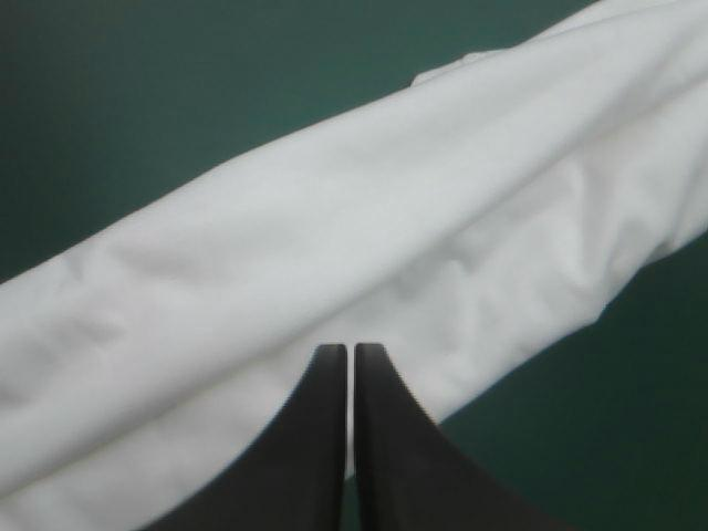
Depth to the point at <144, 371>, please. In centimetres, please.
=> 18.7
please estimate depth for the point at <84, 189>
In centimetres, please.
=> 20.9
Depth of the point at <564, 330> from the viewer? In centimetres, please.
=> 23.0
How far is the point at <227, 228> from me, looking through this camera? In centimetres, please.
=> 19.6
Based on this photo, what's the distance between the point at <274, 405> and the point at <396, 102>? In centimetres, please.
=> 12.5
